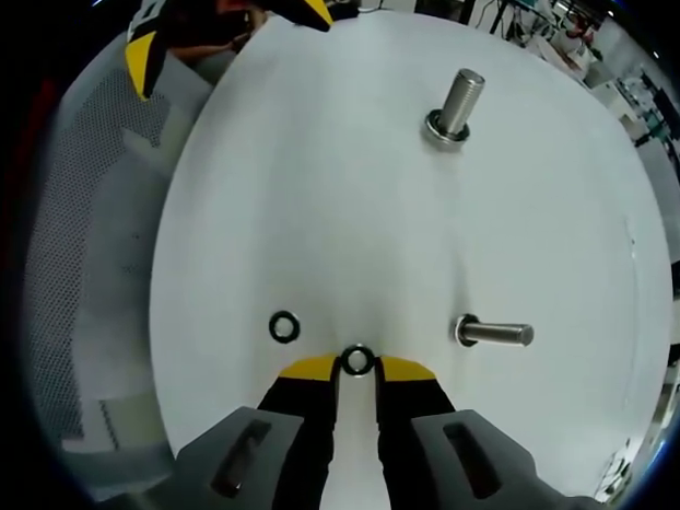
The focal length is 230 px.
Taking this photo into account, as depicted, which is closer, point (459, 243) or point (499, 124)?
point (459, 243)

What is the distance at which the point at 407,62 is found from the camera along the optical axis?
0.186 m

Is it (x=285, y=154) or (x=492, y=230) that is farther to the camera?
(x=285, y=154)

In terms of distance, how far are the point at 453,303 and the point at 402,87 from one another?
0.196 metres

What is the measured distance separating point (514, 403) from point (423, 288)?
0.116 metres

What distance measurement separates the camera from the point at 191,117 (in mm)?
186

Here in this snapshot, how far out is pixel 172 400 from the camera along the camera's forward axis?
4.61 inches

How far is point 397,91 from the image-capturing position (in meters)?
0.172

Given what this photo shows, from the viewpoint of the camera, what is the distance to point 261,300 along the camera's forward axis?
5.22 inches

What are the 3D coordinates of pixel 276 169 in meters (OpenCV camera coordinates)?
(-0.046, -0.061, 0.155)

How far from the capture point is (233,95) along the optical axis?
0.607ft

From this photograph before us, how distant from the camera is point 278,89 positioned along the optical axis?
0.592 feet

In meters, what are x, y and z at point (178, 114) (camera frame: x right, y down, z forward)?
(-0.176, -0.152, 0.171)

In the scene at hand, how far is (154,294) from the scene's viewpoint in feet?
0.452

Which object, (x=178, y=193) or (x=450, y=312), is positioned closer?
(x=450, y=312)

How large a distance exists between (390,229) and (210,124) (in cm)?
19.8

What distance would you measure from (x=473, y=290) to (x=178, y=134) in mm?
299

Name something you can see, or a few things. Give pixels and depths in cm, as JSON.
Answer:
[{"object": "small bolt", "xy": [482, 333], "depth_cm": 9.6}, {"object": "small washer", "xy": [356, 360], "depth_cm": 12.1}]
